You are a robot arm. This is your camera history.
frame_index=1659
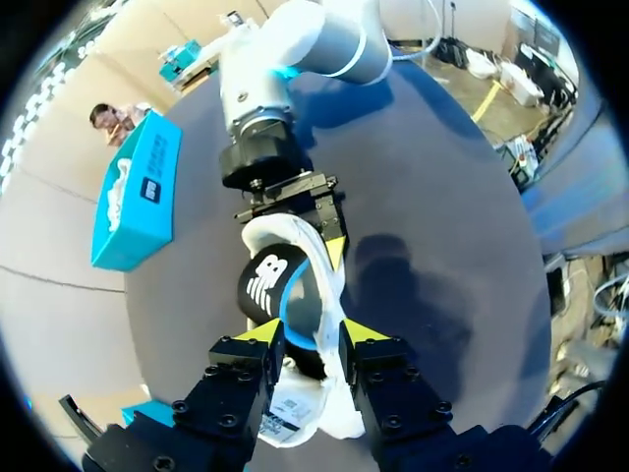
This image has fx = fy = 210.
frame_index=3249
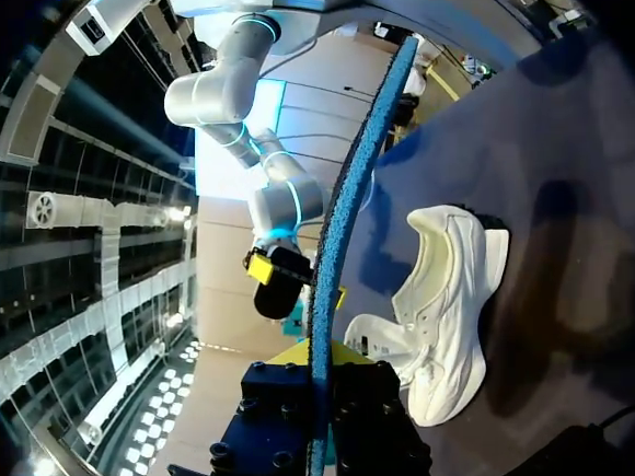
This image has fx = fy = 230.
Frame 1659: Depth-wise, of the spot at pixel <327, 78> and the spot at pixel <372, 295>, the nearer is the spot at pixel <372, 295>.
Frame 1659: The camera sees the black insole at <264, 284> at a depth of 163 mm.
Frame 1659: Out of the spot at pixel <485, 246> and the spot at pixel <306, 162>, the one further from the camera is the spot at pixel <306, 162>.
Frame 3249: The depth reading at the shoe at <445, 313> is 195 mm.
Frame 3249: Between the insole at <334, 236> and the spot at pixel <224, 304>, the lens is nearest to the insole at <334, 236>.
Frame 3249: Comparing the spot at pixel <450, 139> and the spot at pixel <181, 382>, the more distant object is the spot at pixel <181, 382>.
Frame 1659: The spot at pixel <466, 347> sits 190 mm from the camera.
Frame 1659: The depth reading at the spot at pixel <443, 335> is 205 mm.
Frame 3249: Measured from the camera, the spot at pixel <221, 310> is 2445 mm away.
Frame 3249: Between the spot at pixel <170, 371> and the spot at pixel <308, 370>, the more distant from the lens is the spot at pixel <170, 371>.
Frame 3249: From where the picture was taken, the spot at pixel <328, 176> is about 2277 mm away.
